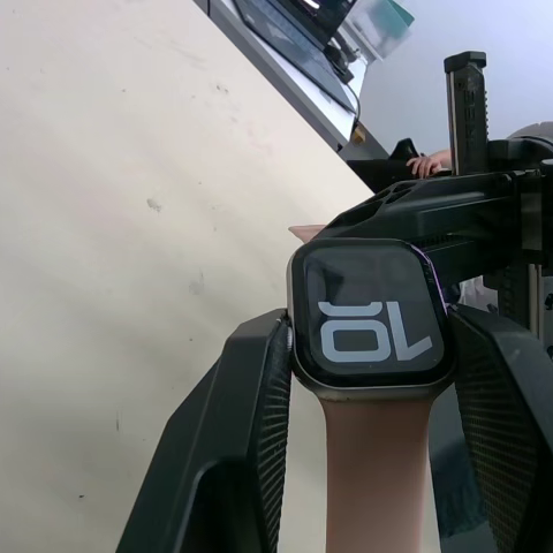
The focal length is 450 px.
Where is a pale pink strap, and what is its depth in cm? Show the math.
Position in the image: (376, 440)
Opposite edges: (327, 477), (424, 476)
Size in the image = √((424 - 327)² + (477 - 476)²) = 97 px
Physical size ≈ 2.0 cm
Depth = focal length × physical size / size in the image = 450 × 2.0 / 97 = 9.3 cm
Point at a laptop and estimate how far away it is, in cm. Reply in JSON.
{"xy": [296, 28], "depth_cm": 96.2}
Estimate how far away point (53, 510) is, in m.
0.136
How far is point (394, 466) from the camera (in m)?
0.091
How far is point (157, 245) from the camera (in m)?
0.243
